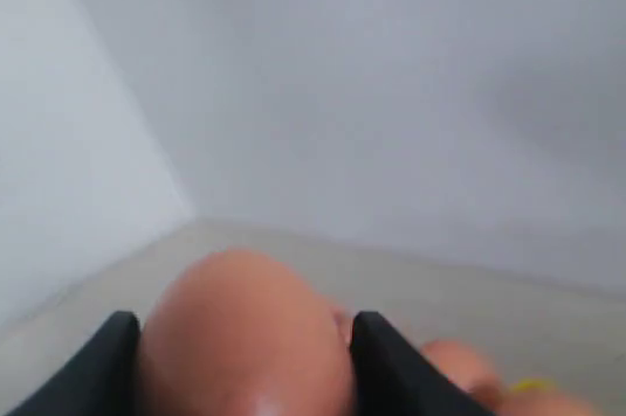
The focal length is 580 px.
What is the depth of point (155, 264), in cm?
75.5
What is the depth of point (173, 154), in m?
0.846
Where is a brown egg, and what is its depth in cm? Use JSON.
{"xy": [245, 385], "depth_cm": 8.9}
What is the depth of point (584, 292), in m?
0.360
